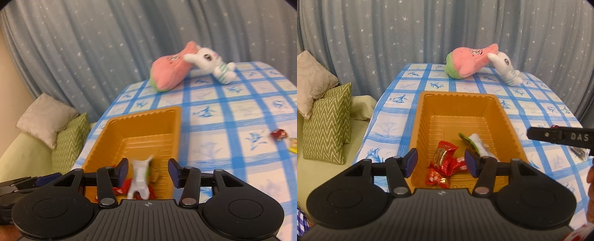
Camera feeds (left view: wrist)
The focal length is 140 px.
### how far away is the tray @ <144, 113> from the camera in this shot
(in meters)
The camera is 0.359 m from the tray @ <144, 113>.

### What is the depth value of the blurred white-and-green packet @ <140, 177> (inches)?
Around 9.8 in.

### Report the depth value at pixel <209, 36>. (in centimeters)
Approximately 52.9 cm.

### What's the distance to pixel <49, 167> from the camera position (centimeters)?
Pixel <49, 167> sits about 87.0 cm away.

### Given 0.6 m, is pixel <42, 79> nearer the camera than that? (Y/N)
N

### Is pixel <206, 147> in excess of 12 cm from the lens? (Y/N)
Y

